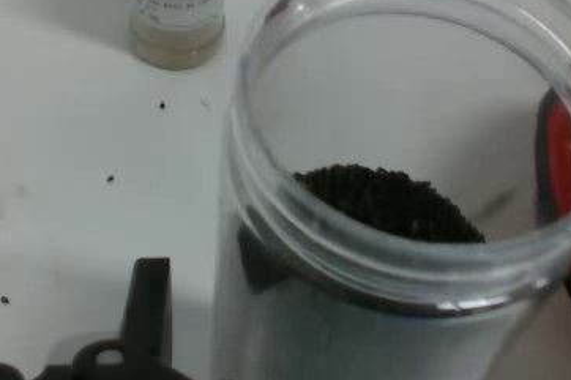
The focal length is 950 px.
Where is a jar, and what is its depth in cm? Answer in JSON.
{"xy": [406, 57], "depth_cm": 18.6}
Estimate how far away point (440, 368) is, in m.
0.169
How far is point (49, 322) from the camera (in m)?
0.311
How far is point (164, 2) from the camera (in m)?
0.341
